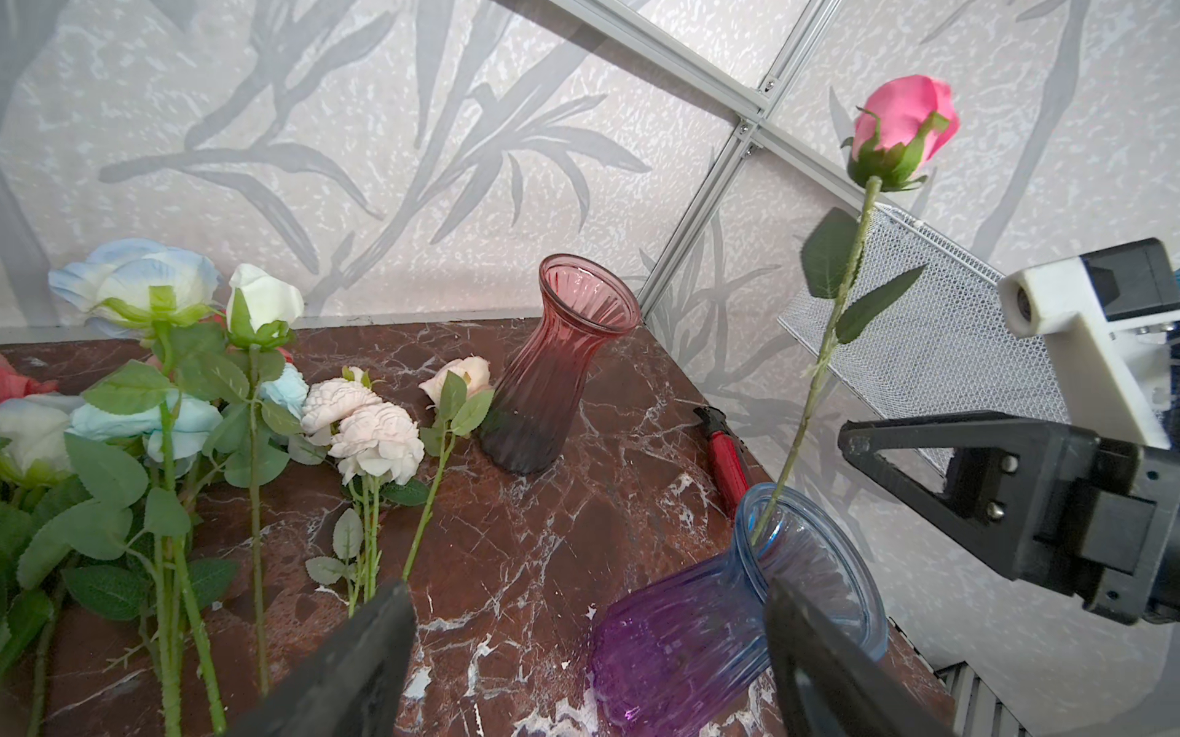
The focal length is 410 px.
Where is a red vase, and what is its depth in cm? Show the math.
Position in the image: (522, 416)
Edges: (523, 474), (600, 266)
Size in the image = √((600 − 523)² + (474 − 266)²) = 222 px
Real size ≈ 22.2 cm
Distance = focal length × real size / size in the image = 410 × 22.2 / 222 = 41.0 cm
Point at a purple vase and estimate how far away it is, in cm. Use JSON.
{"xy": [678, 643], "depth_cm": 28.9}
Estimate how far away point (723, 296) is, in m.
0.783
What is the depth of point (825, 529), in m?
0.282
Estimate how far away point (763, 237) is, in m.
0.716
